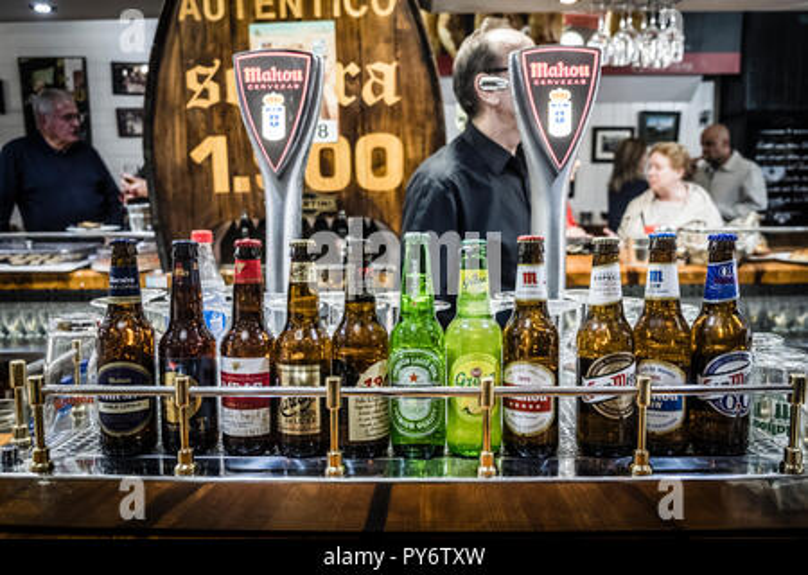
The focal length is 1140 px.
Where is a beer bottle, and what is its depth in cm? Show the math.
Location: (417, 358)
Endpoints: (415, 232), (417, 457)
Span in pixels = sqrt((417 - 415)^2 + (457 - 232)^2) = 225 px
Real span: about 26.1 cm
Depth = focal length * real span / span in pixels = 1140 * 26.1 / 225 = 132.2 cm
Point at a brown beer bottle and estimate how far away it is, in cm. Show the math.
Location: (530, 358)
Endpoints: (530, 236), (530, 455)
Span in pixels = 455 - 236 = 219 px
Real span: about 25.6 cm
Depth = focal length * real span / span in pixels = 1140 * 25.6 / 219 = 133.3 cm
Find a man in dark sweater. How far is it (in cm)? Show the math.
Location: (478, 168)
Endpoints: (446, 318), (492, 20)
Span in pixels = sqrt((492 - 446)^2 + (318 - 20)^2) = 302 px
Real span: about 57.3 cm
Depth = focal length * real span / span in pixels = 1140 * 57.3 / 302 = 216.3 cm
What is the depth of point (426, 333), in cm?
136.2
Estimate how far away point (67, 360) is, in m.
1.474
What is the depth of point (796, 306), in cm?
304.5
